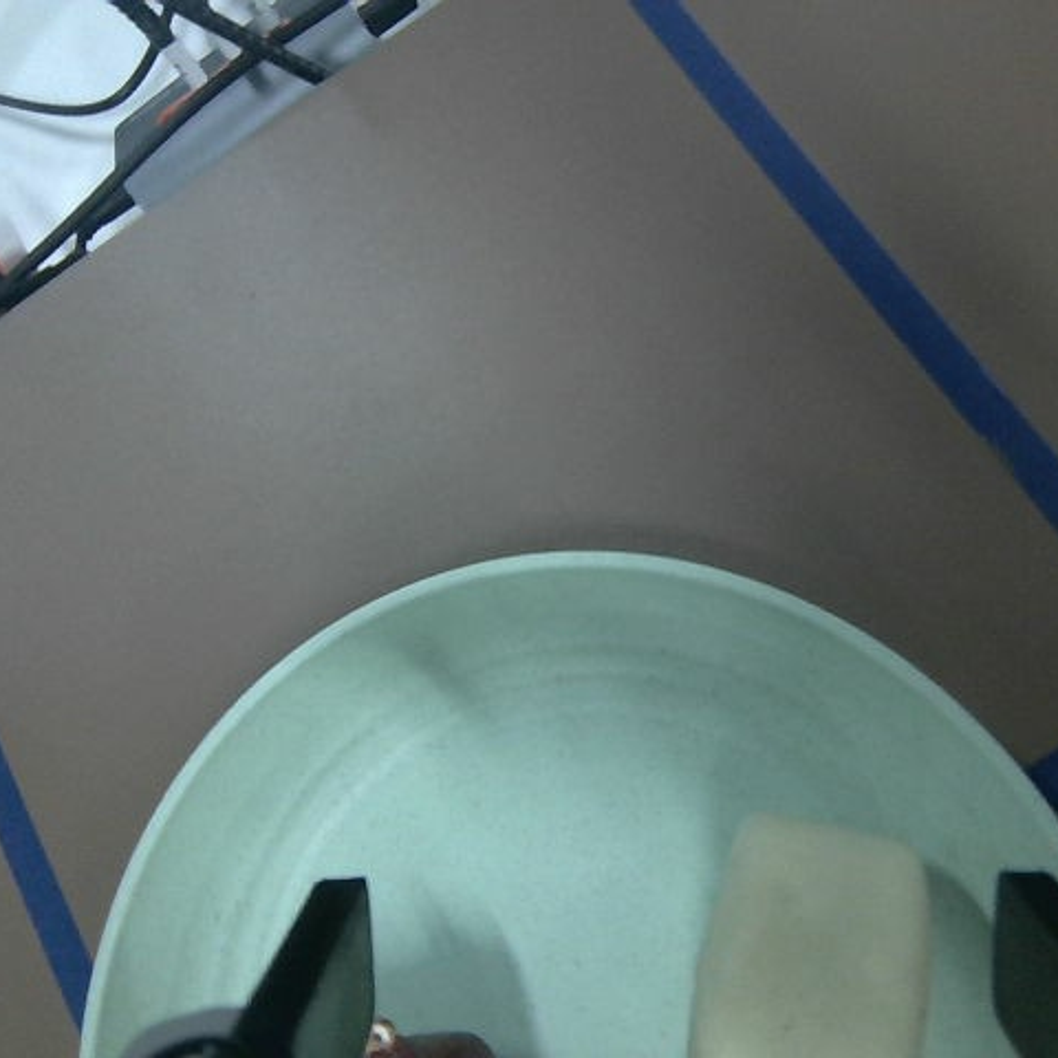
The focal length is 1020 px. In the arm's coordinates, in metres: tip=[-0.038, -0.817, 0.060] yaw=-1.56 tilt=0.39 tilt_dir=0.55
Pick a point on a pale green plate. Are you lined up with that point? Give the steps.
Pale green plate: pixel (534, 743)
Going straight down, the gripper lands at: (707, 868)
Gap right in the picture ~ -0.037 m
Gap up in the picture ~ 0.025 m
Picture right, in the arm's axes = (cos(yaw), sin(yaw)) = (cos(-1.56), sin(-1.56)) = (0.011, -1.000)
Picture up, in the arm's axes = (-sin(yaw), cos(yaw)) = (1.000, 0.011)
Move = gap right * picture right + gap up * picture up = -0.037 * (0.011, -1.000) + 0.025 * (1.000, 0.011) = (0.025, 0.037) m
Target = tip + move = (-0.038, -0.817) + (0.025, 0.037) = (-0.013, -0.780) m
Distance to move = sqrt(0.025**2 + 0.037**2) = 0.045 m
Lined up (within 0.02 m)? 0.045 >= 0.02, so no
